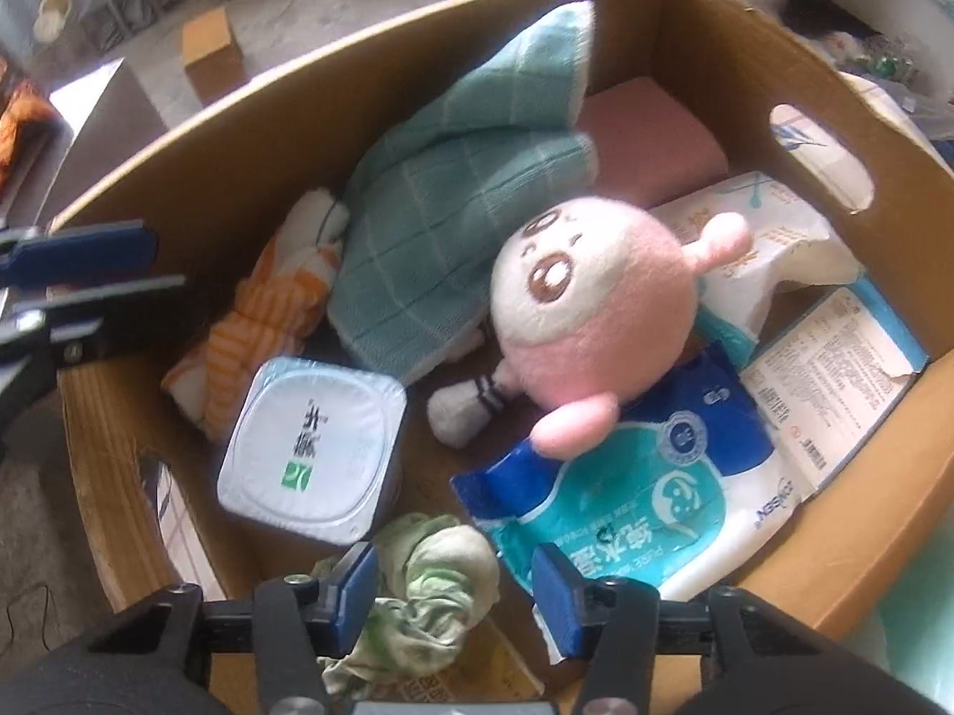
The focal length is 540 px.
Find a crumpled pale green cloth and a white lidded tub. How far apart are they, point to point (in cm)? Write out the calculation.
Crumpled pale green cloth: pixel (438, 622), depth ≈ 17.1 cm
White lidded tub: pixel (309, 451), depth ≈ 19.7 cm
Offset in the image plane ≈ 7.5 cm
Depth offset = 19.7 − 17.1 = 2.6 cm
Distance = √(offset in the image plane² + depth offset²) = √(7.5² + 2.6²) = 7.9 cm
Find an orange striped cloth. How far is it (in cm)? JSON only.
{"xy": [254, 333], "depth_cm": 23.2}
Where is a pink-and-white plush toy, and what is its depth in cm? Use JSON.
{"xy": [594, 309], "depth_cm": 18.4}
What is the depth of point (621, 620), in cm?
8.0
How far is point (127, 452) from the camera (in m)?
0.188
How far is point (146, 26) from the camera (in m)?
1.372
